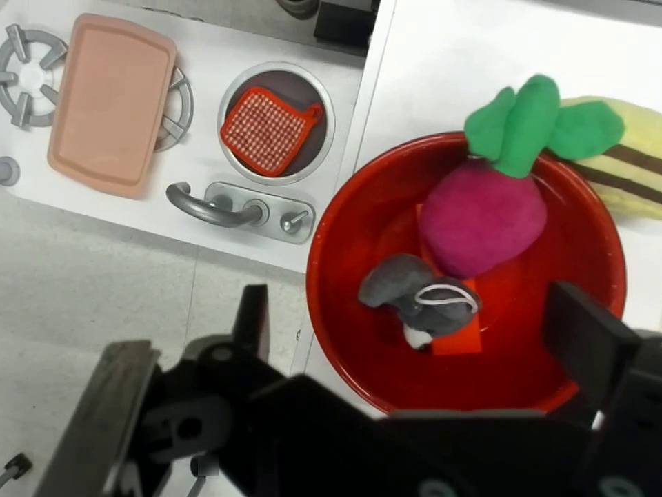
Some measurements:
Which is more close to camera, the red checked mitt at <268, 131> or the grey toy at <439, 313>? The grey toy sits closer.
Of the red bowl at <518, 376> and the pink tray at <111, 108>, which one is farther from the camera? The pink tray, by depth.
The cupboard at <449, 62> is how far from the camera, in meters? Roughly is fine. The depth is 0.30 meters.
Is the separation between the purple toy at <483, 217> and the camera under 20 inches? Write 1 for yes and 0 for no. 1
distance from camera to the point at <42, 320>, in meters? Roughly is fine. 1.32 meters, roughly.
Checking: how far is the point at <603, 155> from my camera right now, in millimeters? The point at <603, 155> sits about 254 millimeters away.
